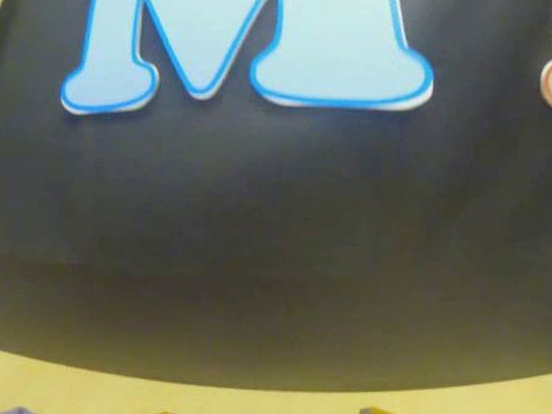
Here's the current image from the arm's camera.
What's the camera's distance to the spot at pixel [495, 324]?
approximately 38.6 cm
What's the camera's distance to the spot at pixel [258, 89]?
approximately 32.8 cm
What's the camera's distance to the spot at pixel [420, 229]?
approximately 35.5 cm
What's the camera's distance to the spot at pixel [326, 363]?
approximately 40.4 cm
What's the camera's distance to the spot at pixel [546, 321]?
approximately 38.5 cm
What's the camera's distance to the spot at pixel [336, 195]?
approximately 35.0 cm
